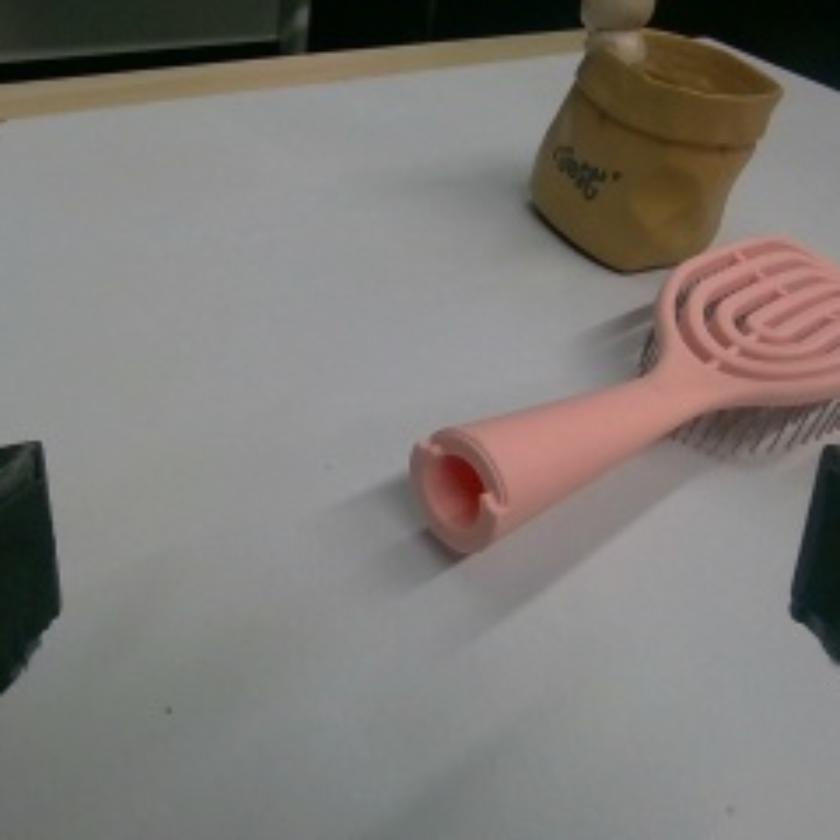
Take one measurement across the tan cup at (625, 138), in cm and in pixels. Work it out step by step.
True size ≈ 7.5 cm
Edges: (562, 108), (729, 188)
Size in pixels = √((729 − 562)² + (188 − 108)²) = 185 px
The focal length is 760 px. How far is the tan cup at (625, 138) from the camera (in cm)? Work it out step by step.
Depth = focal length × true size / size in pixels = 760 × 7.5 / 185 = 30.8 cm
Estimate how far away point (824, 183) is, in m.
0.44
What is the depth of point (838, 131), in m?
0.51
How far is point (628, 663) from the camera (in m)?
0.19
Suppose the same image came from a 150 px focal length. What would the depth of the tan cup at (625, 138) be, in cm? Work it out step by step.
Depth = focal length × true size / size in pixels = 150 × 7.5 / 185 = 6.1 cm
